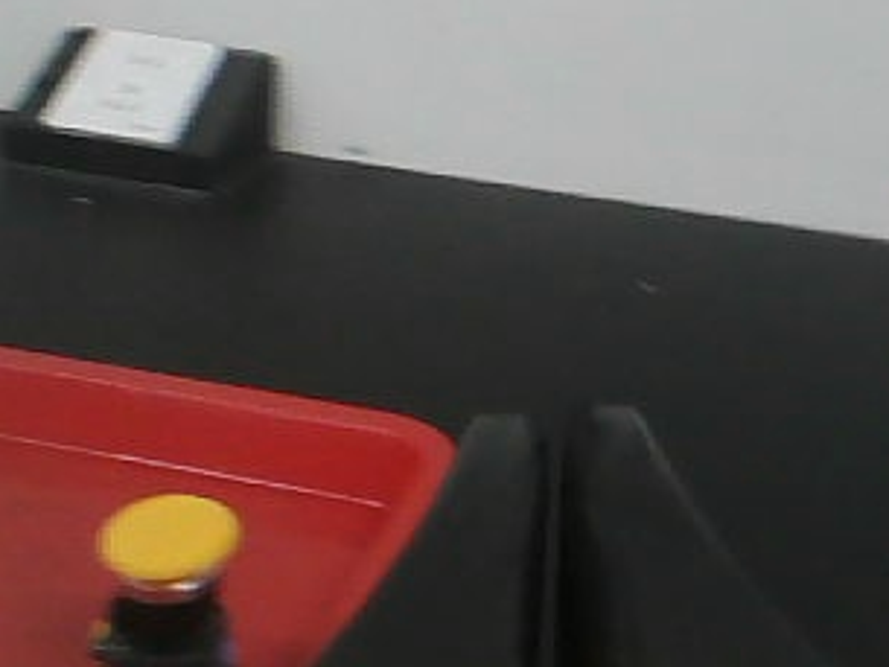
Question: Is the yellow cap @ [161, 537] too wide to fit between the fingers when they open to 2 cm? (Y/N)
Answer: Y.

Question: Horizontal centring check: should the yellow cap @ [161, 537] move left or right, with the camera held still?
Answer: Right.

